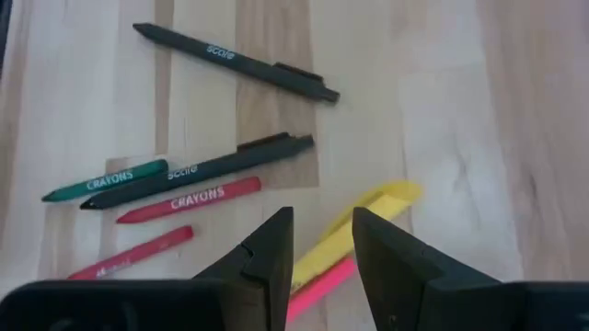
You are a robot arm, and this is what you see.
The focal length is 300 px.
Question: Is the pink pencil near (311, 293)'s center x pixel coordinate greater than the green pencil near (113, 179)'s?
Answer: Yes.

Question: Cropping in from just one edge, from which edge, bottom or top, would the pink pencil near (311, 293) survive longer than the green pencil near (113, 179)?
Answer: Top.

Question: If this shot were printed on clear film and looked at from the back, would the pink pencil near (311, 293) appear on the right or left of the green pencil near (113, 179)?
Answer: Left.

